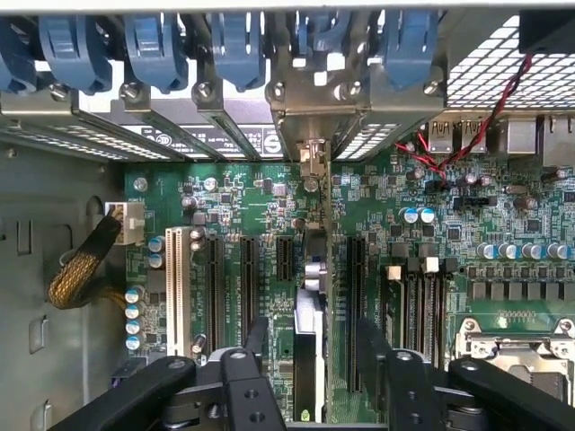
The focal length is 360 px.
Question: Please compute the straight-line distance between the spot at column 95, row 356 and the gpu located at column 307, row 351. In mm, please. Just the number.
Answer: 123

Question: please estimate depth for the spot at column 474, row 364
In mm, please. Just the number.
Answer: 107

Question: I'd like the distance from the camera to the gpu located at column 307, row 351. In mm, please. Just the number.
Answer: 141

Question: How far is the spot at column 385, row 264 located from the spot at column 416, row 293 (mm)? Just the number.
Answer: 24

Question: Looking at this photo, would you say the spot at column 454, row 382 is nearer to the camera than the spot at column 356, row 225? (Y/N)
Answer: Y.

